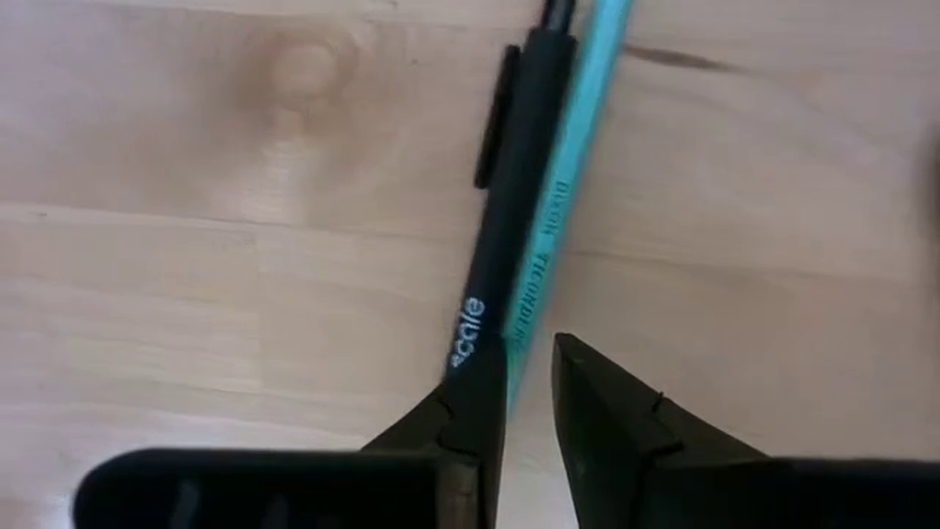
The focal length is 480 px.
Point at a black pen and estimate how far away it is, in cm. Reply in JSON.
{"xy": [536, 66], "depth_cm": 9.8}
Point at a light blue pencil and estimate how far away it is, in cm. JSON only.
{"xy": [598, 78], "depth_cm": 9.8}
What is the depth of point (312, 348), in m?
0.126
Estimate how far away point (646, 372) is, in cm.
11.8
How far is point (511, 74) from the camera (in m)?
0.101
